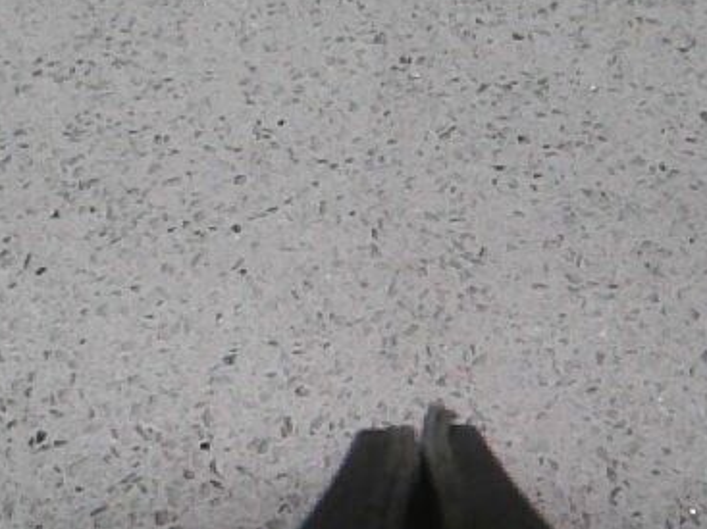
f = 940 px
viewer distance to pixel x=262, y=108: 0.237 m
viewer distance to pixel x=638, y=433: 0.196 m
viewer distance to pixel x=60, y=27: 0.249 m
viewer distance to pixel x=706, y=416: 0.198 m
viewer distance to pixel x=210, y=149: 0.231 m
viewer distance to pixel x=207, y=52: 0.246 m
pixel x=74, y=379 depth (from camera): 0.202 m
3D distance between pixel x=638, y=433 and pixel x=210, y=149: 0.119 m
